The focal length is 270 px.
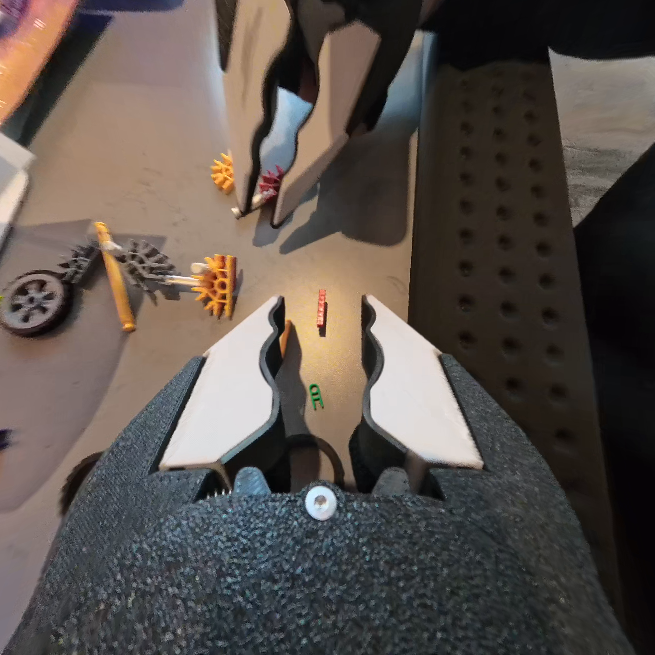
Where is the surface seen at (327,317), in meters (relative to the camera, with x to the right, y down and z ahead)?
(0.000, -0.007, 0.178)

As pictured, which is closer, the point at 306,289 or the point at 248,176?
the point at 248,176

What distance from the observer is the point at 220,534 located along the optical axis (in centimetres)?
4.7

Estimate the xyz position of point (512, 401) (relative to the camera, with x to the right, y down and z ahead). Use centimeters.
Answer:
(9.5, 3.8, 14.0)

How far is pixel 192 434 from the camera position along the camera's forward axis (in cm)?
6.8

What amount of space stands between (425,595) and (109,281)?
23.2cm

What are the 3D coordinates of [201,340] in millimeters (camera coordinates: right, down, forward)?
(-81, 8, 176)

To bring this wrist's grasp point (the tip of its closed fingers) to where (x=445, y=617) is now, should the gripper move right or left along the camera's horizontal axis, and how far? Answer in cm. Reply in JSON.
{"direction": "right", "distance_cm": 1.6}

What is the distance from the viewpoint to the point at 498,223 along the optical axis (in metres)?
0.170

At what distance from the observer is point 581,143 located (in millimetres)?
1133

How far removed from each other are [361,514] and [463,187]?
7.73 inches

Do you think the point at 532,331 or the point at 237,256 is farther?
the point at 237,256

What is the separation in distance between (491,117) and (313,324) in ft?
0.636

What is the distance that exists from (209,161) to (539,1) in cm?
26.0

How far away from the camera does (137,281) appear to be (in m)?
0.170

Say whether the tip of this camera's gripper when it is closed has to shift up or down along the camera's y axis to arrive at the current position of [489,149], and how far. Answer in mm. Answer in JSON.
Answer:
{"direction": "up", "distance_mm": 105}

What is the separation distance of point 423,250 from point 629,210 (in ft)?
0.386

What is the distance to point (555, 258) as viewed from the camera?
164mm

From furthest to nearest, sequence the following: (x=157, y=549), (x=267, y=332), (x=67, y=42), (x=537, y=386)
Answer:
(x=67, y=42), (x=537, y=386), (x=267, y=332), (x=157, y=549)

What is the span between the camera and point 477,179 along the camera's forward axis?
0.590 feet

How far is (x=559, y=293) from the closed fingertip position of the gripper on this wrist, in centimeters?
13.3

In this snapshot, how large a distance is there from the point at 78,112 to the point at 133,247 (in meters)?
0.174

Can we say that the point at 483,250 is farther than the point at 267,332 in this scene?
Yes

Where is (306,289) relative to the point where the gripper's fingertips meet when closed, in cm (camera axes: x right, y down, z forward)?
(-1.4, -1.0, 3.3)

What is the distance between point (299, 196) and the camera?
6.51 inches

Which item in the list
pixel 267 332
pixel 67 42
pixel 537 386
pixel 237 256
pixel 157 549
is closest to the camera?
pixel 157 549

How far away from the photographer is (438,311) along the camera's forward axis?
6.12 inches
